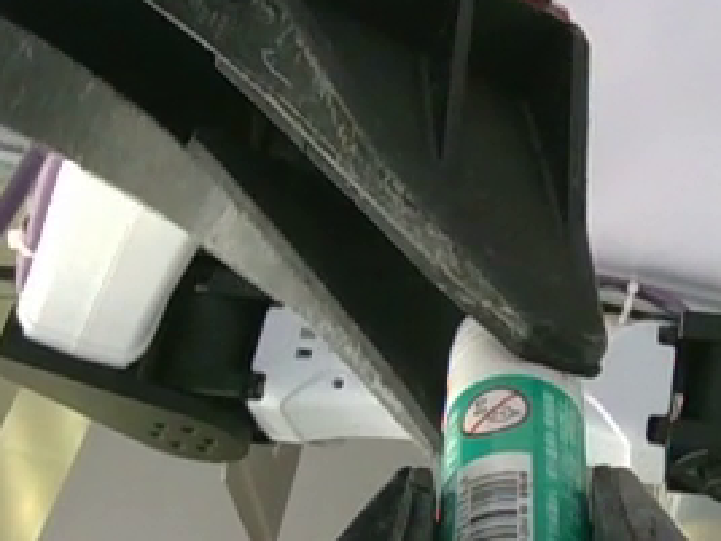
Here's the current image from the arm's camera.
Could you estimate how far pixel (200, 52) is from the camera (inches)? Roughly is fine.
9

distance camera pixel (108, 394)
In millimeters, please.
542

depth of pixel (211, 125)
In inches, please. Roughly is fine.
8

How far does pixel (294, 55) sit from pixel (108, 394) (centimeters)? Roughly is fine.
39

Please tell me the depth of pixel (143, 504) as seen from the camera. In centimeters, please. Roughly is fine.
248

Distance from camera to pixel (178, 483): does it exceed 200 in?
No.

